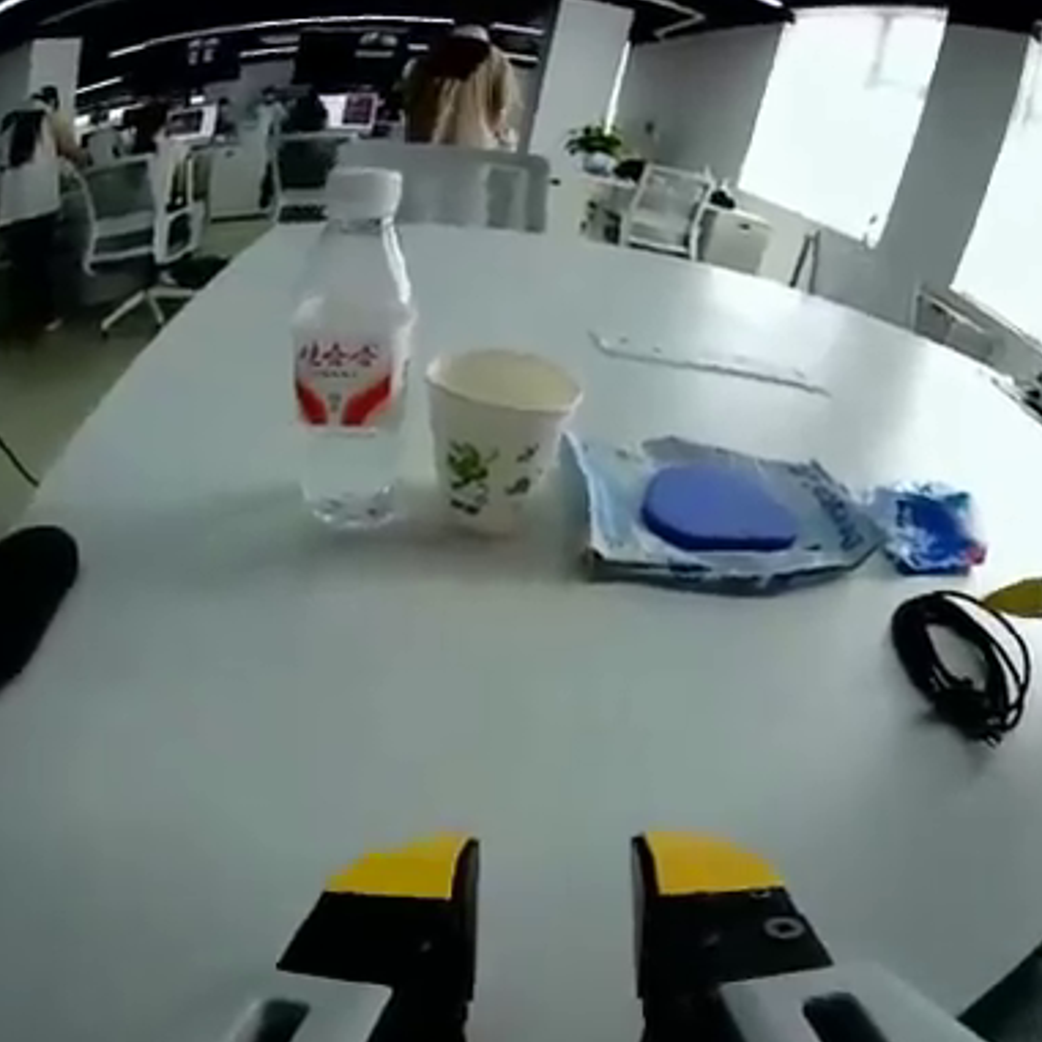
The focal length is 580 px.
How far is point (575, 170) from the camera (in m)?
2.930
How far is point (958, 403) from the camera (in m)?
0.798
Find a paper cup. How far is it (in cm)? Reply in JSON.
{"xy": [499, 406], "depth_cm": 23.8}
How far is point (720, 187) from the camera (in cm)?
277.3
